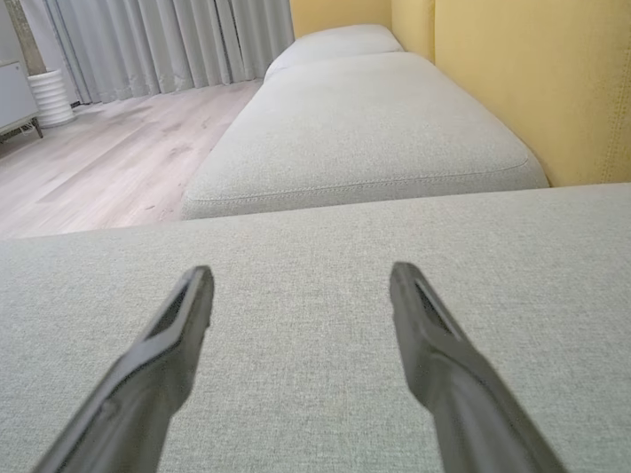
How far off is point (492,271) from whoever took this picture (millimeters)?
322 millimetres
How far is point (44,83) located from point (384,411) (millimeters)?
3566 millimetres
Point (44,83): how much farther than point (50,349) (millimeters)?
2678 millimetres
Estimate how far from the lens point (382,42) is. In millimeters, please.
1857 millimetres
